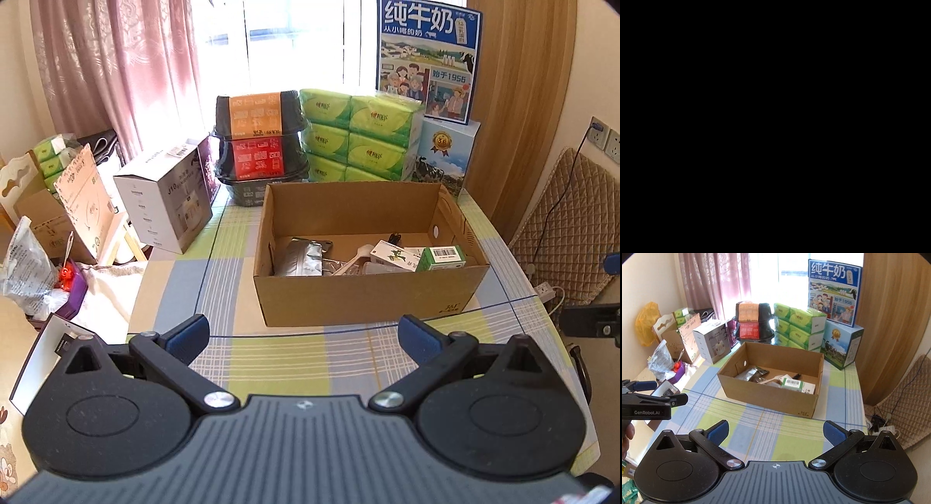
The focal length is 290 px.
Q: If I drew a straight line from the open brown cardboard box located at (368, 298) to the checked bench located at (272, 372), how long would it be?
(A) 18 centimetres
(B) 38 centimetres
A: (A)
Q: Depth of the checked bench located at (272, 372) from the viewer?
(A) 39 centimetres
(B) 82 centimetres
A: (A)
Q: Does the spot at pixel (214, 265) or the open brown cardboard box located at (368, 298) sit farther from the camera?
(A) the spot at pixel (214, 265)
(B) the open brown cardboard box located at (368, 298)
A: (A)
Q: Do you think the spot at pixel (167, 362) or the spot at pixel (424, 329) is closer to the camera?
(A) the spot at pixel (167, 362)
(B) the spot at pixel (424, 329)
A: (A)
Q: what's the real distance the spot at pixel (162, 21) to the spot at pixel (239, 121)
(A) 51 centimetres
(B) 107 centimetres
A: (B)
Q: What's the camera depth reading for the spot at pixel (162, 21)?
(A) 50 centimetres
(B) 93 centimetres
(C) 327 centimetres
(D) 175 centimetres
A: (B)
Q: Would you say the spot at pixel (186, 194) sits under 25 centimetres away from the camera?
(A) Yes
(B) No
A: (B)
